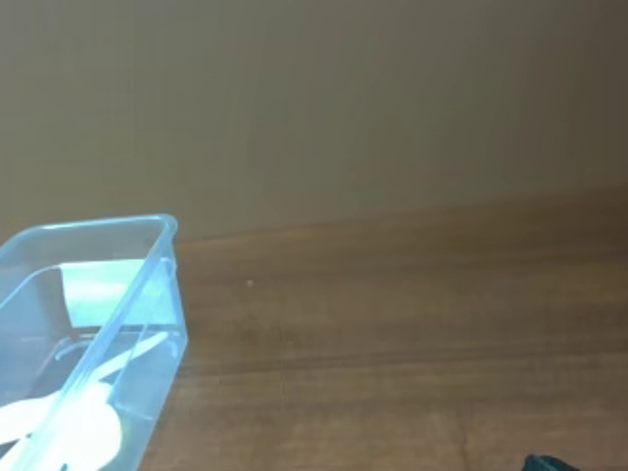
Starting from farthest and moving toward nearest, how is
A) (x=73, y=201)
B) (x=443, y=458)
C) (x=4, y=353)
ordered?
(x=73, y=201)
(x=4, y=353)
(x=443, y=458)

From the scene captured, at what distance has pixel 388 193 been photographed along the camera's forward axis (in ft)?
2.059

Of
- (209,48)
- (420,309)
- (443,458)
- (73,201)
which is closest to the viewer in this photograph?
(443,458)

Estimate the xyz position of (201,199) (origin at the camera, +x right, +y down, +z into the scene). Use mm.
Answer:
(-114, -37, 617)

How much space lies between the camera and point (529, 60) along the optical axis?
580mm

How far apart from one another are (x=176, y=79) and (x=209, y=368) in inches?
10.93

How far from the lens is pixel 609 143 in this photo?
0.619m

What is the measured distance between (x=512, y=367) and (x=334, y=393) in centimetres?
11.2

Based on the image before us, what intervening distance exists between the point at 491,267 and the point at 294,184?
200mm

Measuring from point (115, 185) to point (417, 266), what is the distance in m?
0.301

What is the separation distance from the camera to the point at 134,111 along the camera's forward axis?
1.881ft

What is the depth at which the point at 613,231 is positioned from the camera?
558mm

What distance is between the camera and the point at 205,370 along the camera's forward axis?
0.430m

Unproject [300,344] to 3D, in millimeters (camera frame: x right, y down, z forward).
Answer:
(-11, 79, 450)

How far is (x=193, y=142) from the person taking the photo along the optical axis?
59.0 cm

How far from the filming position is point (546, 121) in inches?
23.80

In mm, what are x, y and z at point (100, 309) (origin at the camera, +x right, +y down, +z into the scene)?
(-170, 59, 473)

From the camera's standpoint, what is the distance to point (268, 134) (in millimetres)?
593

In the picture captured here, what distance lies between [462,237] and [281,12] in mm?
255

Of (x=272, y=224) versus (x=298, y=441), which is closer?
(x=298, y=441)

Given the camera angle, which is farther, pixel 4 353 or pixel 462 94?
pixel 462 94

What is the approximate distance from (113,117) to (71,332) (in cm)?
21.6

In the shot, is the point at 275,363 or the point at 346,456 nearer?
the point at 346,456
